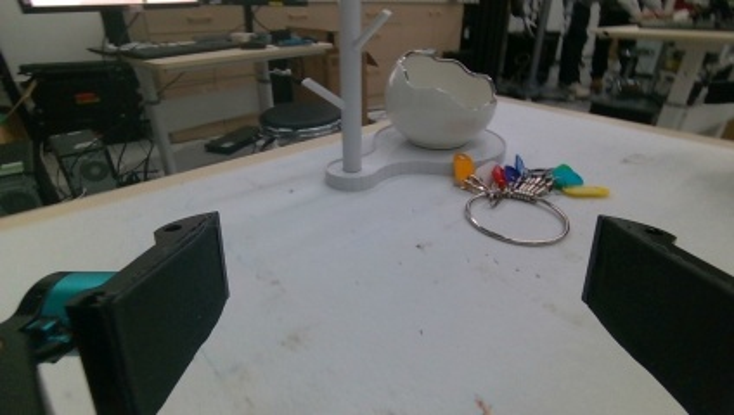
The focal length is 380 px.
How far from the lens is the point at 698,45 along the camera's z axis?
1741 millimetres

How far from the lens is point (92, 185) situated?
4.456 feet

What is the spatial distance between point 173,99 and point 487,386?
6.166 ft

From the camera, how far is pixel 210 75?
6.263ft

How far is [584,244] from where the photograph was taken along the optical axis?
0.973 feet

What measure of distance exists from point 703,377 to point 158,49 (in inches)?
65.10

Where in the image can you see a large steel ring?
(518, 222)

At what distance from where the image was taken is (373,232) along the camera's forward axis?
0.311 meters

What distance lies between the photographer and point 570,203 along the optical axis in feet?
1.186

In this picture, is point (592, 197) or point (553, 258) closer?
point (553, 258)

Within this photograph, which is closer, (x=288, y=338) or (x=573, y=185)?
(x=288, y=338)

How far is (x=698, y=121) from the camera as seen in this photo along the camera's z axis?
1827mm

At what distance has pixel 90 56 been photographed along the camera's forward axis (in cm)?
244.0

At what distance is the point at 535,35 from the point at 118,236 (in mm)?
4039

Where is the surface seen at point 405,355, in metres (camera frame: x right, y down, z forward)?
(0.022, 0.080, 0.199)

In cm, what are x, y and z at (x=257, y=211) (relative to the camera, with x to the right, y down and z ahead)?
(-9.8, 0.5, 33.9)

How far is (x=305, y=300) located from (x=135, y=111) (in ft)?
7.692

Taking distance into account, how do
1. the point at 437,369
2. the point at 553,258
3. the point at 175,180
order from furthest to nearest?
the point at 175,180, the point at 553,258, the point at 437,369
